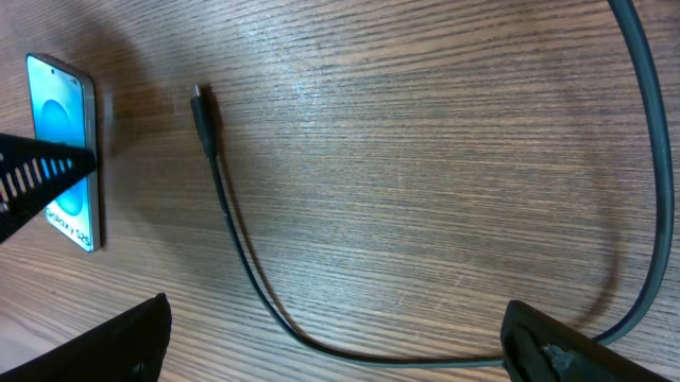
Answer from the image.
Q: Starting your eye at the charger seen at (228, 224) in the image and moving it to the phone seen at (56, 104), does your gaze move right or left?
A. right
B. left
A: B
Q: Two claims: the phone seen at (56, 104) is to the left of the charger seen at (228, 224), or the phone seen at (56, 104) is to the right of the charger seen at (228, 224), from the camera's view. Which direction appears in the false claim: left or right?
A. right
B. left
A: A
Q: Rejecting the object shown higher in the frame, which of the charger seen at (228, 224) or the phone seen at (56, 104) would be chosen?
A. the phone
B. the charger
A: B
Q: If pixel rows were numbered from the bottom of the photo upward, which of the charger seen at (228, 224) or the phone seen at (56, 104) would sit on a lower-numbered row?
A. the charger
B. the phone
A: A
